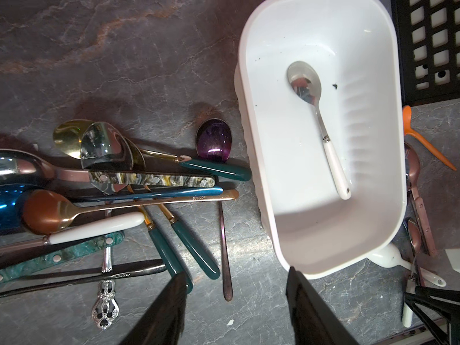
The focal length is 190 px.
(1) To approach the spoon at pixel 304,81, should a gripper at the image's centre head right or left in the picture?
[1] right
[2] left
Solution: 1
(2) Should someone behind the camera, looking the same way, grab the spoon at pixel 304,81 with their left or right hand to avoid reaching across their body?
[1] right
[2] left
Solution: 1
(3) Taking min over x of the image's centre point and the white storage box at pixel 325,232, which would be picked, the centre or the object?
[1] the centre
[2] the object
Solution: 1
